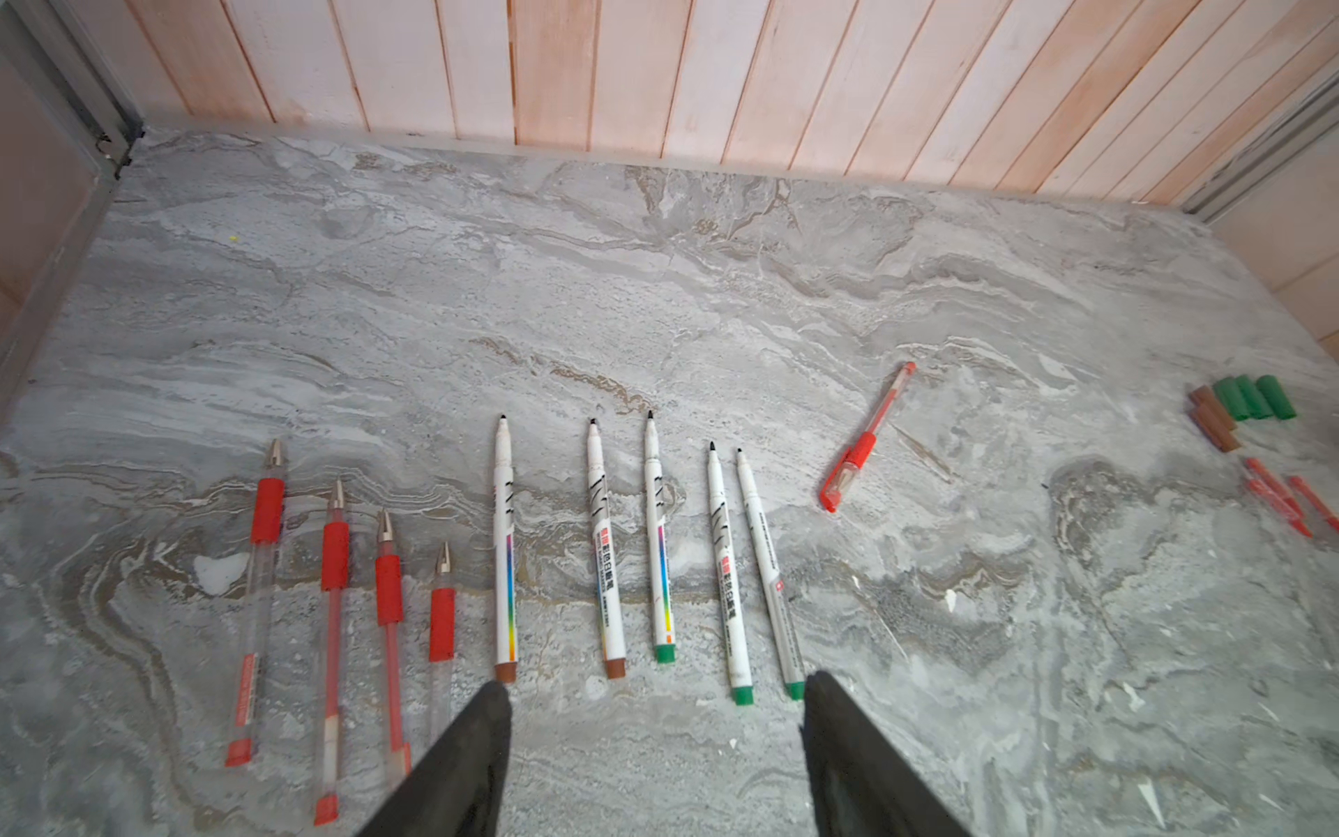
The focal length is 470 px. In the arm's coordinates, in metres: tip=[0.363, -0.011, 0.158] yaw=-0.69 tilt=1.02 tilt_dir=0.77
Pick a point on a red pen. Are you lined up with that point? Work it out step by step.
Red pen: pixel (853, 460)
Spot straight below the gripper: (595, 725)
Gap right in the image ≈ 0.159 m
Gap up in the image ≈ 0.138 m
Image right, in the arm's axes = (cos(yaw), sin(yaw)) = (cos(-0.69), sin(-0.69)) = (0.771, -0.637)
Image up, in the arm's axes = (-sin(yaw), cos(yaw)) = (0.637, 0.771)
Move = gap right * image right + gap up * image up = 0.159 * (0.771, -0.637) + 0.138 * (0.637, 0.771) = (0.210, 0.005) m
Goal = tip + move = (0.363, -0.011) + (0.210, 0.005) = (0.573, -0.006) m
Length of the move = sqrt(0.210^2 + 0.005^2) = 0.210 m
Lined up (within 0.02 m)? 0.210 >= 0.02, so no
